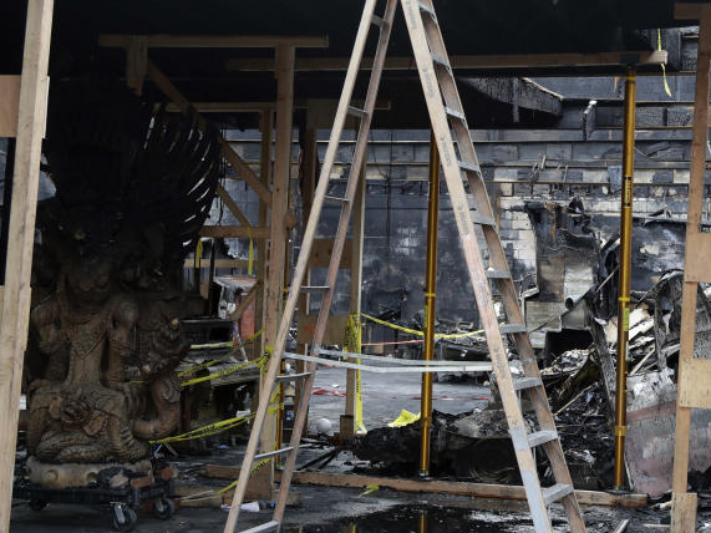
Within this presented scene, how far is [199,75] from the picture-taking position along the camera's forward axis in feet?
37.0

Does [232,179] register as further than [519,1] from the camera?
Yes

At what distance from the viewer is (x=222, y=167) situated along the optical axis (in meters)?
10.9

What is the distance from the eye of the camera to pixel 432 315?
10.5m

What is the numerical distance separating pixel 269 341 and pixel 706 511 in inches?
157

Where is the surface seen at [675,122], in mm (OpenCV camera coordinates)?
(5894, -2650, 20276)

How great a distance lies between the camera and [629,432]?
9.92 m

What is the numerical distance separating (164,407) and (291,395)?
26.2 ft

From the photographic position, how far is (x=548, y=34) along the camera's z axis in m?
9.53

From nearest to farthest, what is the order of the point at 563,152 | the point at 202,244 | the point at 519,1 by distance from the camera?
the point at 519,1
the point at 202,244
the point at 563,152

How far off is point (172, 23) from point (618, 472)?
543 centimetres

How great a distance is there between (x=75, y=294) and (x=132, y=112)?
1580 millimetres

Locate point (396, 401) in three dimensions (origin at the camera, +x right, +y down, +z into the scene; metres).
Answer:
(0.70, 2.29, 19.01)

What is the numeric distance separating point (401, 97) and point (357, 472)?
13.0ft

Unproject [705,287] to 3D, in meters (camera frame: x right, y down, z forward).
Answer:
(4.77, 0.28, 15.03)

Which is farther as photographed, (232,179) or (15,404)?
(232,179)

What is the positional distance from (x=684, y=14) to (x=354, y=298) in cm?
591

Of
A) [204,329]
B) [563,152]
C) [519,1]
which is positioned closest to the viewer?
[519,1]

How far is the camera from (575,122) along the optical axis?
13.4 meters

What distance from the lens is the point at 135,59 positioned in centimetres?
968

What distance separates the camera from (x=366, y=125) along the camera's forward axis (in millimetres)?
7199

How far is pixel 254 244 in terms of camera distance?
861 inches

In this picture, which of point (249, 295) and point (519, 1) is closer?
point (519, 1)
